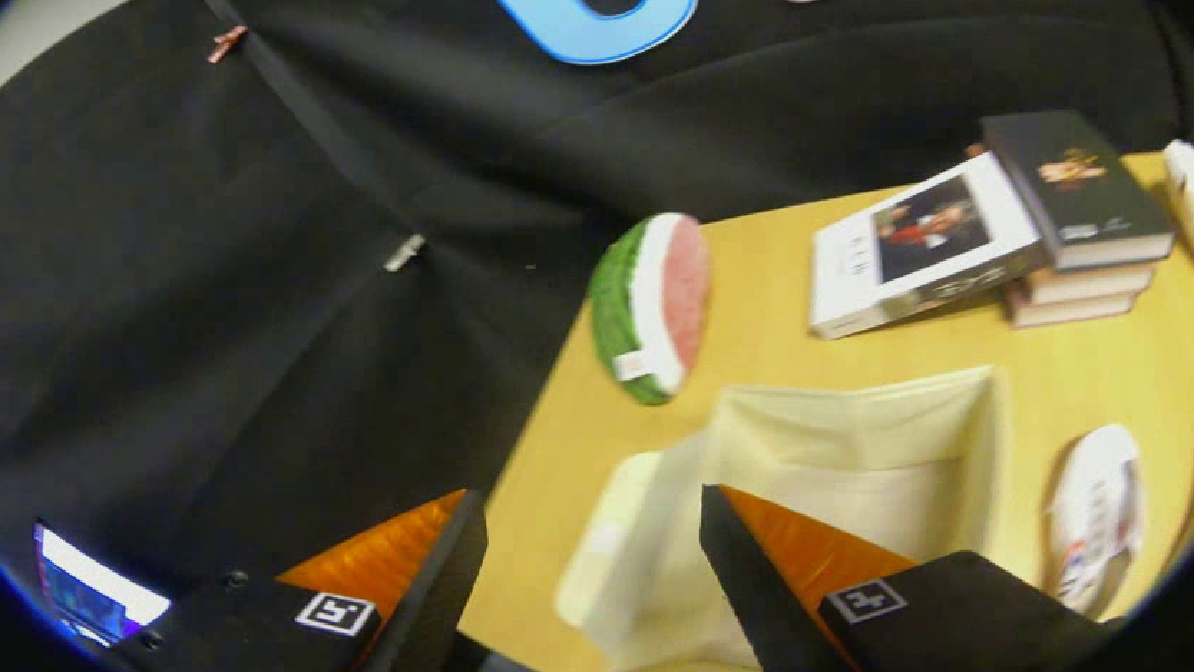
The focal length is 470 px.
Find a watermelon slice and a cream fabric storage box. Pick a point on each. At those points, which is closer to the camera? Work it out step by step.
Watermelon slice: at (651, 305), depth ≈ 54.3 cm
Cream fabric storage box: at (855, 460), depth ≈ 32.8 cm
Compare the depths: 32.8 < 54.3
Answer: cream fabric storage box
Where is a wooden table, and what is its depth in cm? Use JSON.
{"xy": [769, 346], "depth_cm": 54.1}
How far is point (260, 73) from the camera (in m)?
0.704
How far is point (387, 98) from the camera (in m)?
0.745
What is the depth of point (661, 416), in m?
0.554
